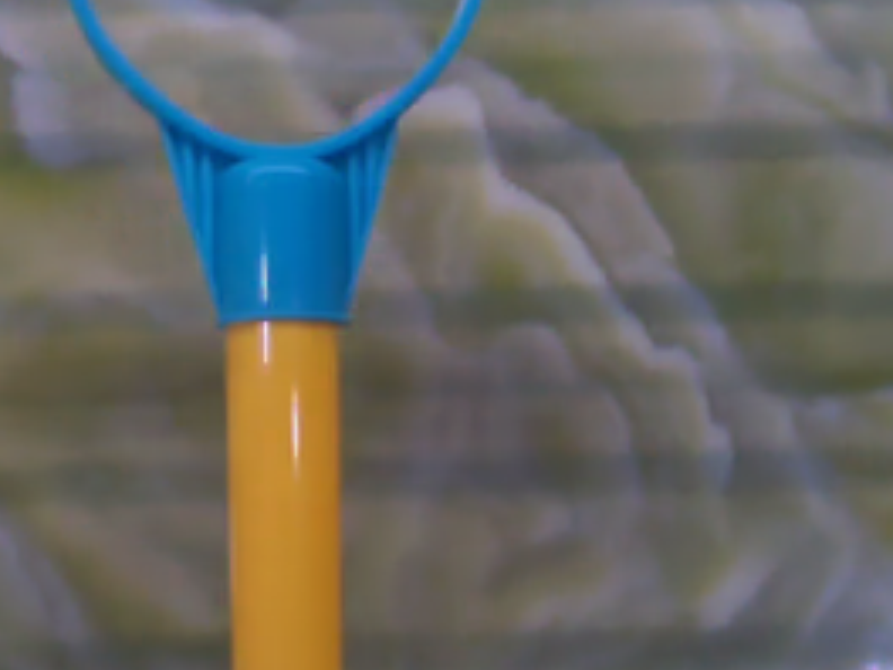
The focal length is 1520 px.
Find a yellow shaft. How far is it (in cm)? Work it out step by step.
Location: (285, 356)
Opposite edges: (230, 574), (339, 572)
Size in the image = √((339 - 230)² + (574 - 572)²) = 109 px
Physical size ≈ 1.1 cm
Distance from the camera = focal length · physical size / size in the image = 1520 · 1.1 / 109 = 15.3 cm
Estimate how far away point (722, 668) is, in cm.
34.0
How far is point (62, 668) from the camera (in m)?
0.34
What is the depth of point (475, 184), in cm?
36.5
